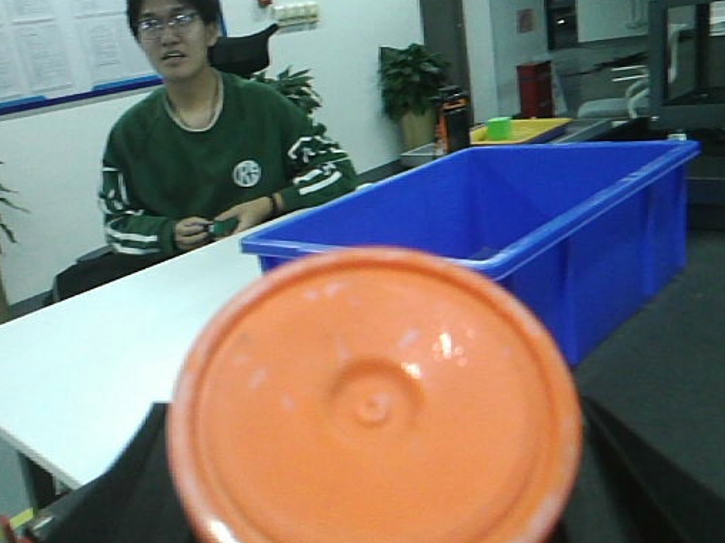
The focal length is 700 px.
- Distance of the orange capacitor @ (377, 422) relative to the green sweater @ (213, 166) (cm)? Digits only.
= 168.3
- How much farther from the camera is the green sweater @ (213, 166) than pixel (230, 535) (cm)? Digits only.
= 162.9
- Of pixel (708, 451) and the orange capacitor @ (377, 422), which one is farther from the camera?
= pixel (708, 451)
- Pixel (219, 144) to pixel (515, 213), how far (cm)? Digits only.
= 92.0
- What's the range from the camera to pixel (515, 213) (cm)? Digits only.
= 103.3
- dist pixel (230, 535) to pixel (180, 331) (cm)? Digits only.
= 104.3
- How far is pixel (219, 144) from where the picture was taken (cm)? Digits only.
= 171.0
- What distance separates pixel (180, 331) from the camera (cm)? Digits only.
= 108.7
